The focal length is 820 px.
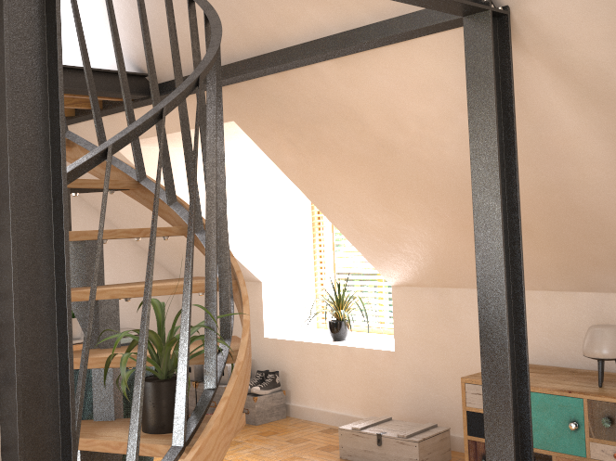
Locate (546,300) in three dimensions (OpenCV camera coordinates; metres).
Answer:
(1.44, 0.43, 4.95)

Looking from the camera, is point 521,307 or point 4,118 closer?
point 4,118

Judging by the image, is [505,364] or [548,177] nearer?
[505,364]

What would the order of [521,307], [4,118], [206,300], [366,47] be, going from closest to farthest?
[4,118] < [206,300] < [521,307] < [366,47]

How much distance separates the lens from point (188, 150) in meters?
3.64

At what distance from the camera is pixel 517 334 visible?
3.27m

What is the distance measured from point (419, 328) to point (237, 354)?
294 centimetres

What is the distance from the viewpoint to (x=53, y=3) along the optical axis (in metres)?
1.95

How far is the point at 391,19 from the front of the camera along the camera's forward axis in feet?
11.8

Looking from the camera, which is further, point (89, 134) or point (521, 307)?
point (89, 134)

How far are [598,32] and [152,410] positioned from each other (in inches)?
85.1

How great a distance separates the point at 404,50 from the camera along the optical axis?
3.73m

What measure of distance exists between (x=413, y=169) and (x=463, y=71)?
924mm

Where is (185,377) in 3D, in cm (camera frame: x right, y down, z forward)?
(-38, 45, 257)

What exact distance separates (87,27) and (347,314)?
287 cm

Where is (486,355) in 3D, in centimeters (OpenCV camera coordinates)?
(70, 49, 323)

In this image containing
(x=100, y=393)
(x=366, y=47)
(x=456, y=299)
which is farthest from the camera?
(x=456, y=299)

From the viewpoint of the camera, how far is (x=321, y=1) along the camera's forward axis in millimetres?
3707

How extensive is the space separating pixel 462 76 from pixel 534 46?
0.43 meters

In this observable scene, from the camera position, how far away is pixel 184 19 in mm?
4307

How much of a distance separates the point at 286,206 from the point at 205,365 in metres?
4.43

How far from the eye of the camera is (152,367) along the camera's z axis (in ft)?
13.1

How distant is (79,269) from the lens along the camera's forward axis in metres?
3.42
